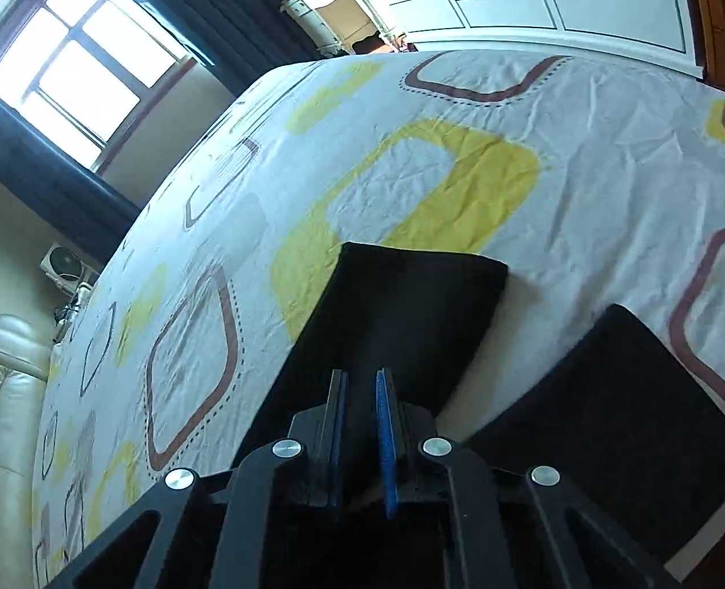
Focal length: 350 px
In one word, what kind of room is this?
Bedroom

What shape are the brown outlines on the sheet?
They are rounded four-sided shapes.

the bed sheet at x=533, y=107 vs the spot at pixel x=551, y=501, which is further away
bed sheet at x=533, y=107

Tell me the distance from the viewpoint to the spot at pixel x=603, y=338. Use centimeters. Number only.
16.0

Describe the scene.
A black gripper reaches over a bed covered with a pale sheet patterned in yellow, brown and grey. Dark pieces of fabric lie on the sheet in front of the gripper. Behind the bed are a bright window with dark curtains and some white furniture.

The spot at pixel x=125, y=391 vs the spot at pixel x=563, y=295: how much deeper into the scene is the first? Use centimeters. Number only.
33.6

